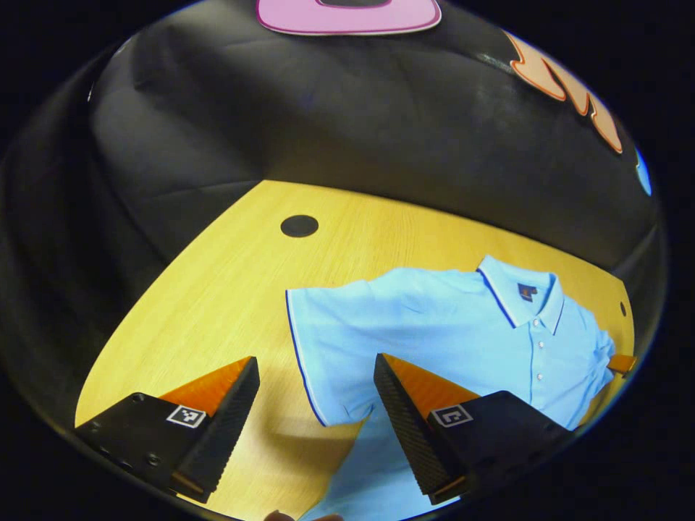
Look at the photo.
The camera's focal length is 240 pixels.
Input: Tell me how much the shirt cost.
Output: Can't tell from the photo.
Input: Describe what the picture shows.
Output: A wide-angle view shows a gripper with two black and orange fingers over a light-blue polo shirt on a wooden table, with a black surface bearing colorful shapes behind it.
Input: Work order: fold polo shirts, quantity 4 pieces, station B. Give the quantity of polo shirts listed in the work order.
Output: The work order lists 4 pieces.
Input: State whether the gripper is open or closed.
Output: The gripper is open.
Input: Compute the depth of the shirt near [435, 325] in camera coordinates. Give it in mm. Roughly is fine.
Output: 212
